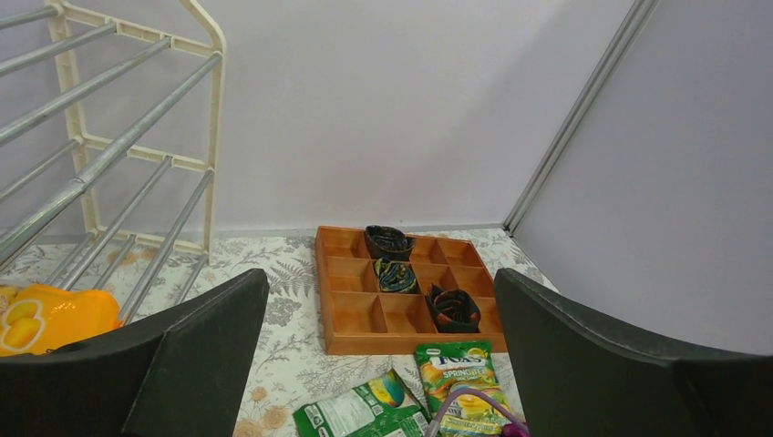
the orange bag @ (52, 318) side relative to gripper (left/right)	Left
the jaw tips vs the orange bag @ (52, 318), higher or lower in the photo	Higher
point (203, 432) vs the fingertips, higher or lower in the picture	Lower
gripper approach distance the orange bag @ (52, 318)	1.4 inches
